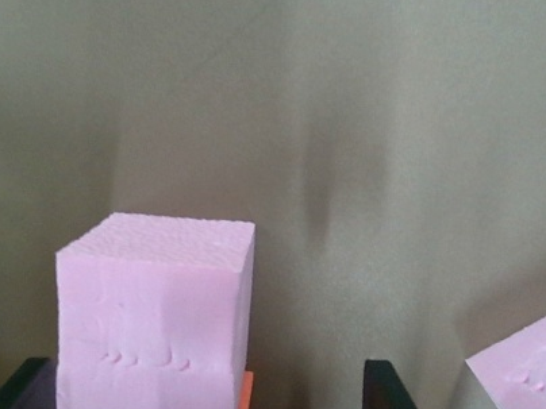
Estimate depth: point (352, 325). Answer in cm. 22.4 cm.
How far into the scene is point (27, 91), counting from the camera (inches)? 8.2 in.
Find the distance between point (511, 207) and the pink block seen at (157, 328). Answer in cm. 14.5 cm.
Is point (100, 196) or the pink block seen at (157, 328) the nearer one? The pink block seen at (157, 328).
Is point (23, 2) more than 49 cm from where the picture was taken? Nope.
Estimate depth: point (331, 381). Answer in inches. 9.0 in.
